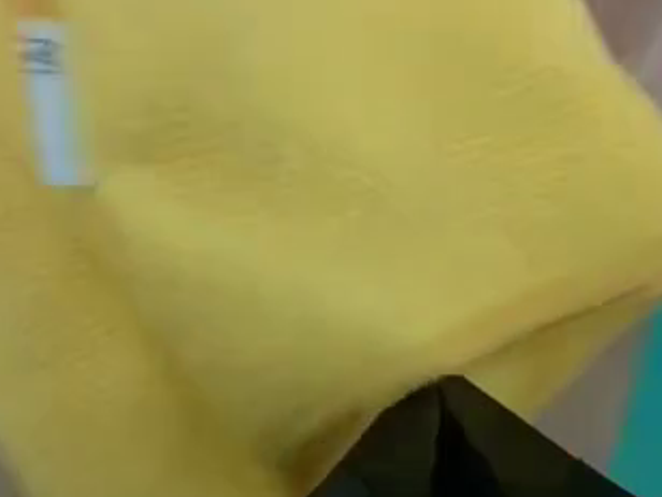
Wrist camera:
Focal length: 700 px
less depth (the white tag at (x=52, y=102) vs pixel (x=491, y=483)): Pixel (x=491, y=483)
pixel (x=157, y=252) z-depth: 9.6 cm
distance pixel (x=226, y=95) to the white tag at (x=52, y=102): 2.3 cm
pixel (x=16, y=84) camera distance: 10.4 cm
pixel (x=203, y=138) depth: 9.9 cm
